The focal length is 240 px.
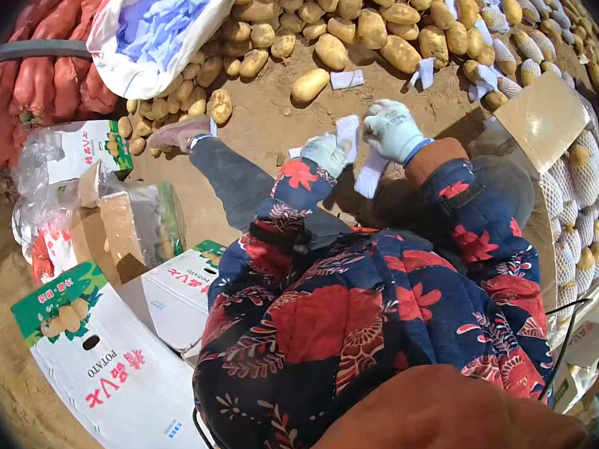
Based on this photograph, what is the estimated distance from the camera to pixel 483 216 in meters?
0.244

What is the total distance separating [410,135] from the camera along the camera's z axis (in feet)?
1.000

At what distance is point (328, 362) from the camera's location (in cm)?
16.6

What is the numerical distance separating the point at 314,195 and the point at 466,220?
240 millimetres

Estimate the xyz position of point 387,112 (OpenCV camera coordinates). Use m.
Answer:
(0.134, -0.173, 0.315)

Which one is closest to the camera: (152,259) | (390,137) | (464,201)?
(464,201)

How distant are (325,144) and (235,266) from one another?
0.826ft

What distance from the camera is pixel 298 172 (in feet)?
1.222

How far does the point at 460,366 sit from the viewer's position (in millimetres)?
128

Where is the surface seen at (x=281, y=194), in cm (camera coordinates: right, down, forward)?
(-3.0, -4.9, 38.4)

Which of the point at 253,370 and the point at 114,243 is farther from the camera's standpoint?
the point at 114,243

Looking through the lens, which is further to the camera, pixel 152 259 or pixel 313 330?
pixel 152 259

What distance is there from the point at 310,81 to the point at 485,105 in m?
0.547

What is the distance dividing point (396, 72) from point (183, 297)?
863 millimetres

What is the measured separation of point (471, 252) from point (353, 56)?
2.062 feet

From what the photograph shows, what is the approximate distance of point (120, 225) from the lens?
1.920 feet

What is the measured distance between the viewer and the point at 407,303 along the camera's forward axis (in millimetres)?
195

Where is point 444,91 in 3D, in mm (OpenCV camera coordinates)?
(434, -403, 523)

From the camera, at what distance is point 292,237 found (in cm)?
41.0

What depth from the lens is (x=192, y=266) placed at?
0.696 meters

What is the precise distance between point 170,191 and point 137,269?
38.9 cm

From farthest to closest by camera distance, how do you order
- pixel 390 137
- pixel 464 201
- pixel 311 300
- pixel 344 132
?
1. pixel 344 132
2. pixel 390 137
3. pixel 464 201
4. pixel 311 300

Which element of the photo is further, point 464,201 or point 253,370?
point 464,201
